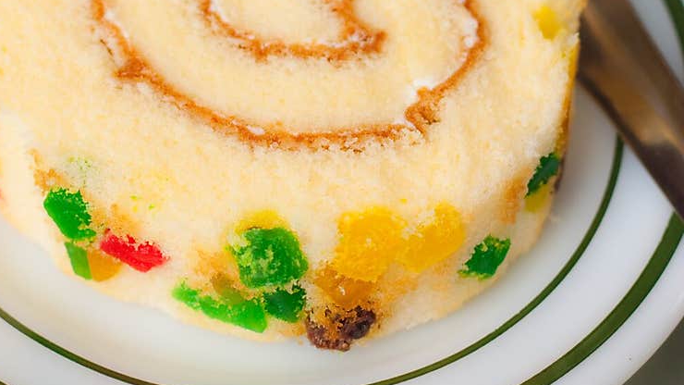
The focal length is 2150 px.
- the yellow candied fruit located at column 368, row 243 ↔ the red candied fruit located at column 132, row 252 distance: 1.2 inches
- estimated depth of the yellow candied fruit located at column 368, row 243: 10.9 inches
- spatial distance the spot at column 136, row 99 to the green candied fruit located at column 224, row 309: 1.2 inches
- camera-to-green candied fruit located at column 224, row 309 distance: 11.1 inches
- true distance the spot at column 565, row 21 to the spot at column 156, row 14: 2.3 inches
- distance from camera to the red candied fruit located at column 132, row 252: 11.1 inches
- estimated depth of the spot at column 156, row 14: 12.0 inches
